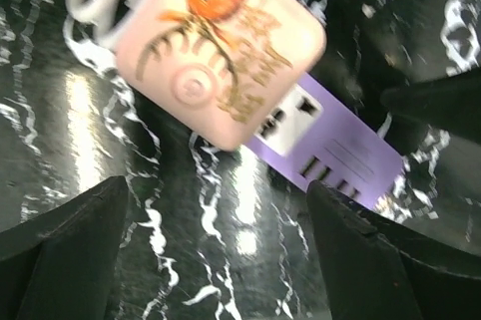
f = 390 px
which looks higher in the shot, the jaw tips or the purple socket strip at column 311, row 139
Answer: The purple socket strip at column 311, row 139 is higher in the shot.
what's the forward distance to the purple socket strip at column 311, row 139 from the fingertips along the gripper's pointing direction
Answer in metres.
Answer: 0.052 metres.
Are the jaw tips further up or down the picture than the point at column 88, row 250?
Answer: The jaw tips are further up in the picture.
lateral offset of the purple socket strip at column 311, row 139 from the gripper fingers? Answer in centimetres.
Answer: Around 4.8 centimetres right.
